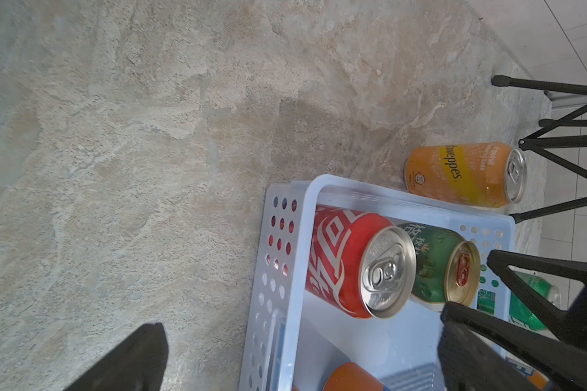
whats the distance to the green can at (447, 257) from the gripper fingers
Close to 17.1 cm.
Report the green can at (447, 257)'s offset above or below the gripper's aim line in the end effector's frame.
Go 7.2 cm down.
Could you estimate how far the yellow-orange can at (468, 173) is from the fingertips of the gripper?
Roughly 27.2 cm.
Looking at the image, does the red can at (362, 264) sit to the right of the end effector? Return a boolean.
True
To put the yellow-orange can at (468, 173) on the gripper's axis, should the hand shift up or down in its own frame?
Move down.
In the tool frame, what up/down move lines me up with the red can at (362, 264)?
The gripper should go 3.6 cm down.
